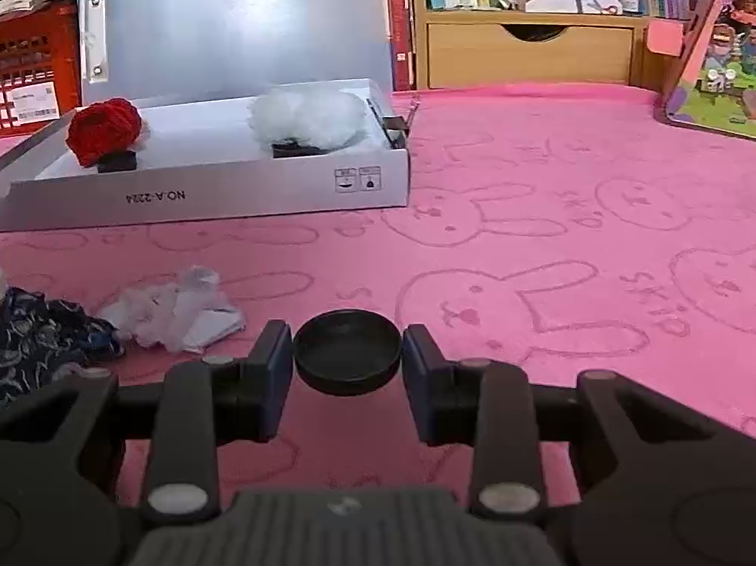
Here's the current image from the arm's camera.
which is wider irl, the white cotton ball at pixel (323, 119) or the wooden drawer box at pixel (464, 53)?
the wooden drawer box

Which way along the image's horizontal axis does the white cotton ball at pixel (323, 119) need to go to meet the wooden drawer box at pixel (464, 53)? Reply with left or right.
right

